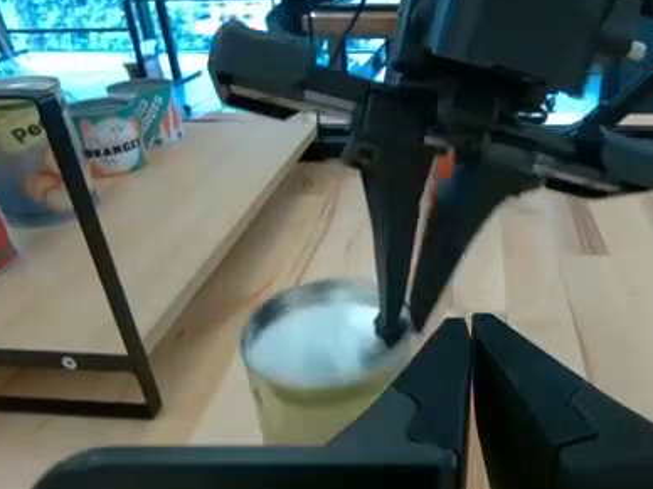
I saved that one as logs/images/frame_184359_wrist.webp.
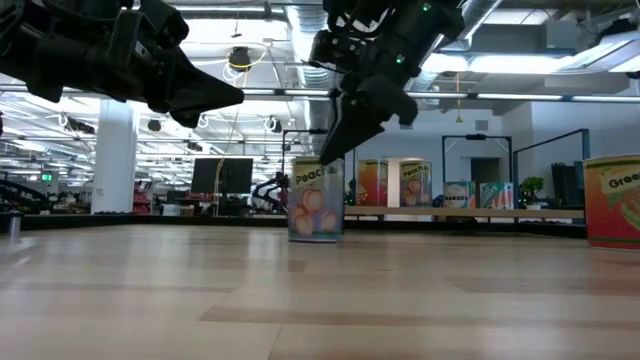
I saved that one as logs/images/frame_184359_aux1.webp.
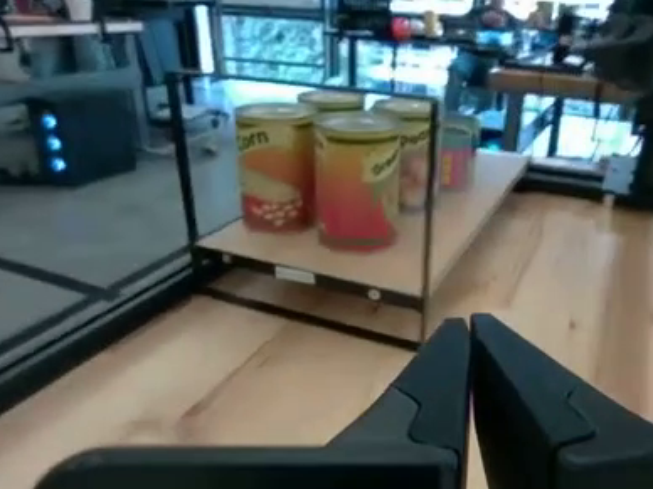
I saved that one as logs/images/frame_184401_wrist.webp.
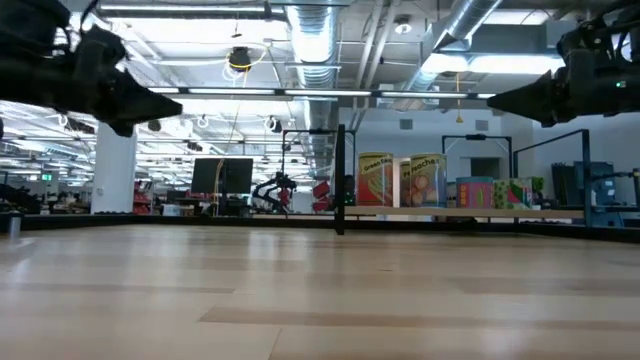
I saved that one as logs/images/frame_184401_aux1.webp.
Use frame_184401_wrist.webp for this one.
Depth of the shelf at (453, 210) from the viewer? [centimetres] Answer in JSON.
{"result_cm": 52.6}

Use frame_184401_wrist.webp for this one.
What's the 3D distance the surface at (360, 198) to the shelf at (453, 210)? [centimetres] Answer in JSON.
{"result_cm": 14.1}

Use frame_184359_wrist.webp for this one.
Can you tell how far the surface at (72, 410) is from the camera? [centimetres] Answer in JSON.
{"result_cm": 33.5}

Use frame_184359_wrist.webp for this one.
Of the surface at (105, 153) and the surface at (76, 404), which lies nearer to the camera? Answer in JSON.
{"result": "surface at (76, 404)"}

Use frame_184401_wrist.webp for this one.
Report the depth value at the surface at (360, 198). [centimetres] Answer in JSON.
{"result_cm": 42.5}

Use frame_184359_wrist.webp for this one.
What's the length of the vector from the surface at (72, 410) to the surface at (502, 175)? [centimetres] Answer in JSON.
{"result_cm": 27.3}

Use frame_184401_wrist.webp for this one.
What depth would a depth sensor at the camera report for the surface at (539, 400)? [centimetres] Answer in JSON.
{"result_cm": 6.6}

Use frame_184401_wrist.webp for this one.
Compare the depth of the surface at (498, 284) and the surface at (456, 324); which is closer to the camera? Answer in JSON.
{"result": "surface at (456, 324)"}

